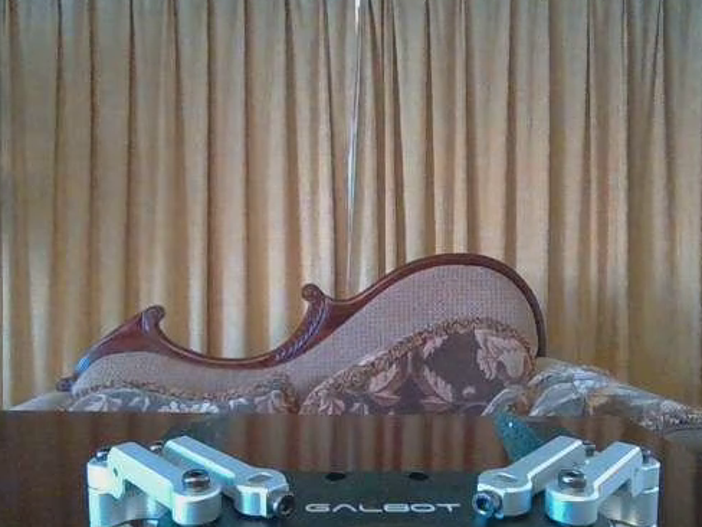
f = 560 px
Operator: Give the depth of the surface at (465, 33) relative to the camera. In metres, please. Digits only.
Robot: 2.562
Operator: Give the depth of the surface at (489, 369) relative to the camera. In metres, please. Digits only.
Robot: 1.651
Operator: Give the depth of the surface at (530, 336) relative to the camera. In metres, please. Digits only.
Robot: 1.912
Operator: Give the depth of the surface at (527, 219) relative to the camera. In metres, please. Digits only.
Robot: 2.520
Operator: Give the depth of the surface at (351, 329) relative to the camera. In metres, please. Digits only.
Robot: 1.941
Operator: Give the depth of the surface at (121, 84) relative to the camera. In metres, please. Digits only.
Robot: 2.513
